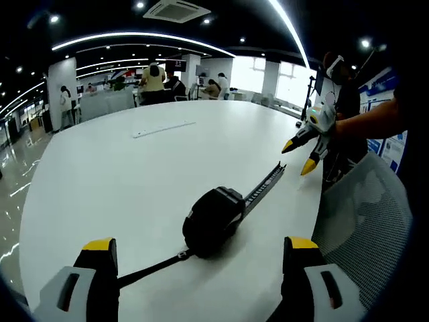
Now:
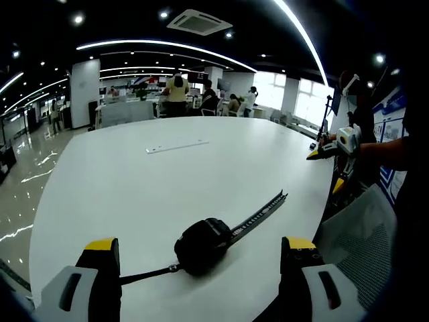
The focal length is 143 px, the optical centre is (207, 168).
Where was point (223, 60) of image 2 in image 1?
[201, 47]
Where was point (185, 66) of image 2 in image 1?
[162, 55]
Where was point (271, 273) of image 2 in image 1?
hidden
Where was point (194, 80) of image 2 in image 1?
[172, 69]
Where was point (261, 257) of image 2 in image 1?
[273, 230]
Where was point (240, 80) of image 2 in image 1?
[219, 66]
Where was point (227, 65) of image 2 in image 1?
[205, 52]
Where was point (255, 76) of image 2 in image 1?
[234, 61]
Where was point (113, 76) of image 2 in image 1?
[90, 73]
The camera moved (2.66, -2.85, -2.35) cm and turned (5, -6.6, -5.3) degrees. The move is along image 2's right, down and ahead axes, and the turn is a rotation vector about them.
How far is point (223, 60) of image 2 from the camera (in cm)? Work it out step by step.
Same point in image 1: (201, 47)
Lens distortion: too large to triangulate
Estimated depth ≈ 492.9 cm
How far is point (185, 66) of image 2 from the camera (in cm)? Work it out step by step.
Same point in image 1: (162, 55)
Lens distortion: too large to triangulate
Estimated depth ≈ 561.1 cm
